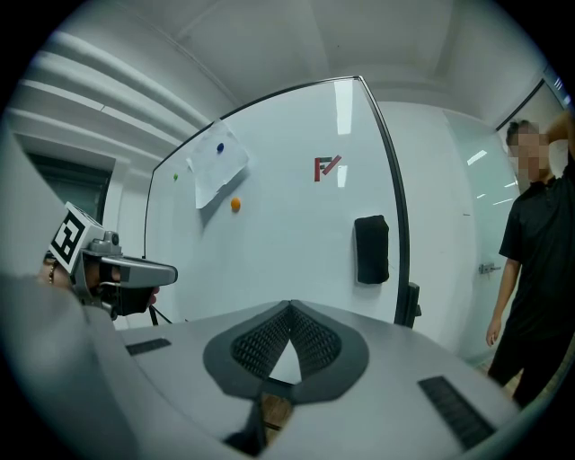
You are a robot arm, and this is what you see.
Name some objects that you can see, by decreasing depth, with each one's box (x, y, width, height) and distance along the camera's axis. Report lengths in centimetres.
white paper sheet: [188, 120, 61, 88]; 38.1 cm
orange round magnet: [231, 197, 10, 15]; 32.9 cm
whiteboard: [145, 77, 255, 246]; 27.3 cm
black whiteboard eraser: [354, 215, 35, 69]; 21.8 cm

